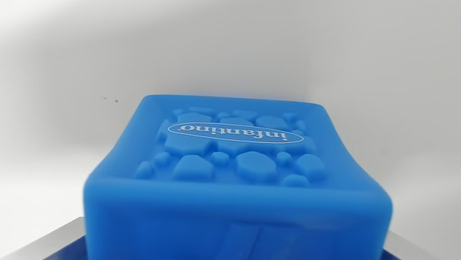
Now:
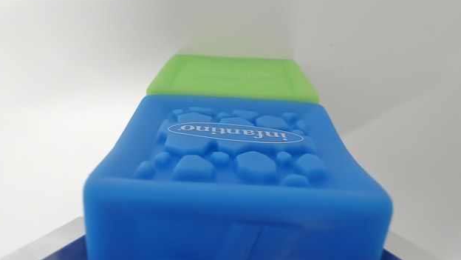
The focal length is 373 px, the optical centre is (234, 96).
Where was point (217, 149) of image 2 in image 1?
moved
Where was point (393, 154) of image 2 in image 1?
out of view
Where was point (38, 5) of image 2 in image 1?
out of view
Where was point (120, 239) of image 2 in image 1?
on the gripper
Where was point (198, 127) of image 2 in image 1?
moved
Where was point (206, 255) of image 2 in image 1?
moved
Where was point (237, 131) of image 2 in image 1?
moved
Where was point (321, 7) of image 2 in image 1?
out of view
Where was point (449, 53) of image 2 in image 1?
out of view
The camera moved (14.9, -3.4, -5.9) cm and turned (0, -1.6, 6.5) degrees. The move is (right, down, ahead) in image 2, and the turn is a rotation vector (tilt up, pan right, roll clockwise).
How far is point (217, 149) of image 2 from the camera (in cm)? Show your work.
Match in image 1: it moved, so can't triangulate
Depth by eye ≈ 8.3 cm
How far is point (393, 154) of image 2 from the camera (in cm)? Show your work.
Match in image 1: out of view, so can't triangulate
Depth by eye ≈ 17.5 cm
